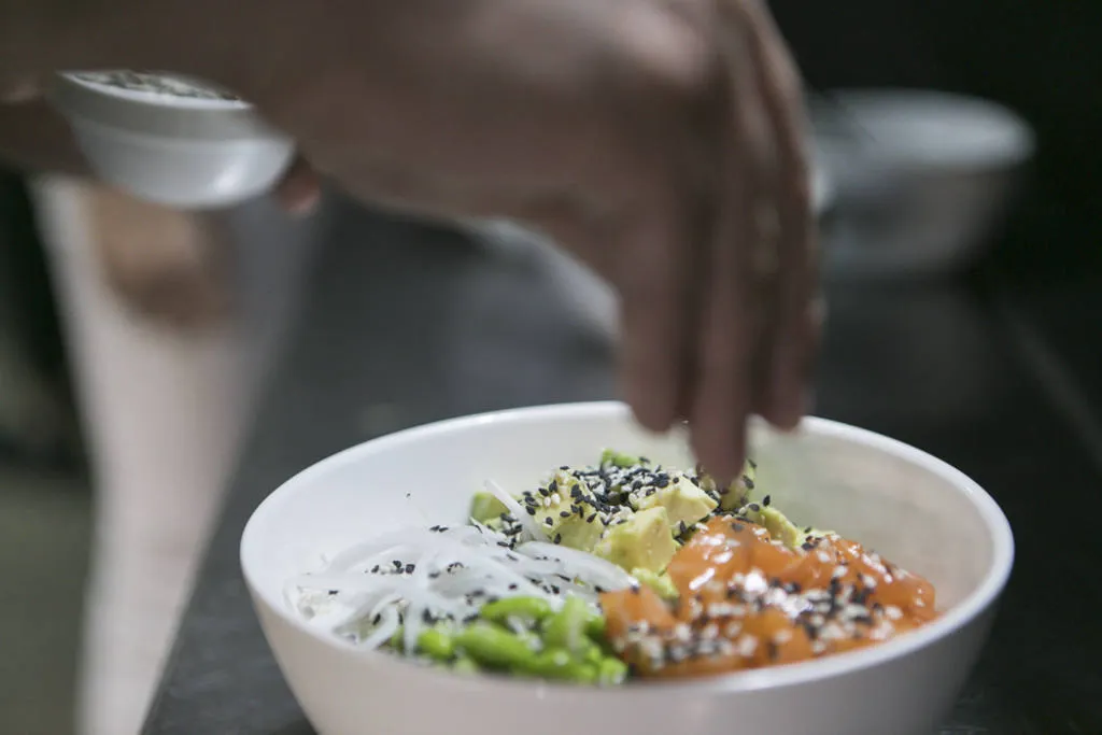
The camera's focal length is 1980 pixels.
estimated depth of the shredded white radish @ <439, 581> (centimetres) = 50
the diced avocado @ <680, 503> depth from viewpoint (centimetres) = 53
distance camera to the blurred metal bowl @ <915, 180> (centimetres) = 97
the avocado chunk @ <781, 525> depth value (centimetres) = 52
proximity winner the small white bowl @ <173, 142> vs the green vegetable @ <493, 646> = green vegetable
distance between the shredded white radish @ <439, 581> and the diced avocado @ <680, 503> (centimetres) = 7
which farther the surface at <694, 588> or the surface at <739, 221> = surface at <694, 588>
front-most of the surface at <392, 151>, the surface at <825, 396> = surface at <392, 151>
